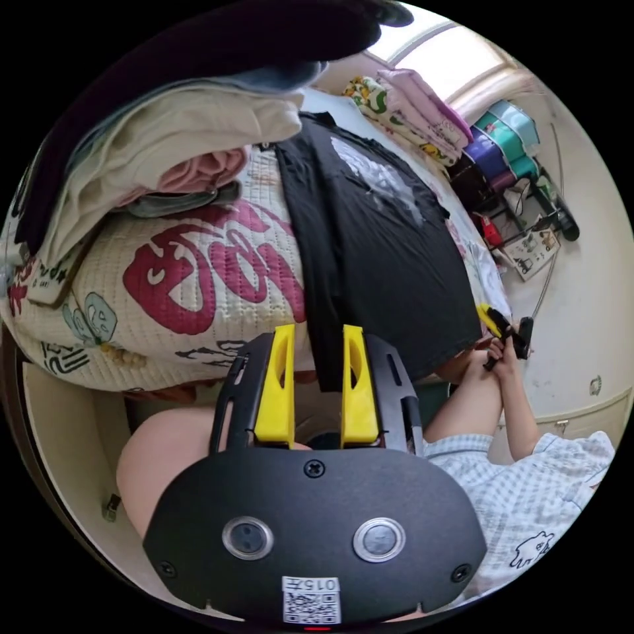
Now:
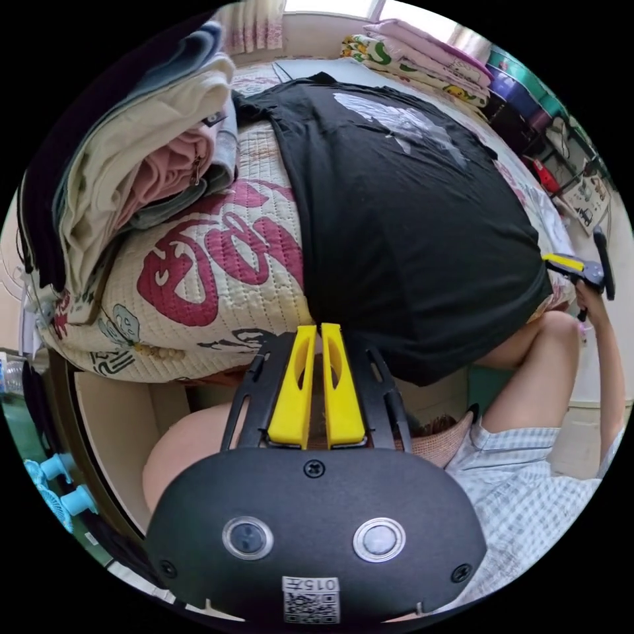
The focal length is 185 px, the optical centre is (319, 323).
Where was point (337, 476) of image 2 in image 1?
on the gripper
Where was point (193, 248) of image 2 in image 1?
[194, 255]
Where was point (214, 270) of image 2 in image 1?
[216, 282]
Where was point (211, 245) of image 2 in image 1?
[214, 257]
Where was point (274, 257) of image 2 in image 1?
[272, 281]
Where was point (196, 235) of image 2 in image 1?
[199, 242]
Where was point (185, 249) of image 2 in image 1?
[185, 253]
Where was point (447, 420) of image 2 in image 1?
hidden
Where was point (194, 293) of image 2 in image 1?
[190, 300]
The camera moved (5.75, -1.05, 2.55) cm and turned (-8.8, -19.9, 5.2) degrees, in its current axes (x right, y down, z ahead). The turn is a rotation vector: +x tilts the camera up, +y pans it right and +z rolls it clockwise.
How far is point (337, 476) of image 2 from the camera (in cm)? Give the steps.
Match in image 1: it moves with the camera, so can't triangulate
Estimated depth ≈ 4.3 cm
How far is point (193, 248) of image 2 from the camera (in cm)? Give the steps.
Match in image 1: (194, 255)
Lens distortion: too large to triangulate
Estimated depth ≈ 16.3 cm
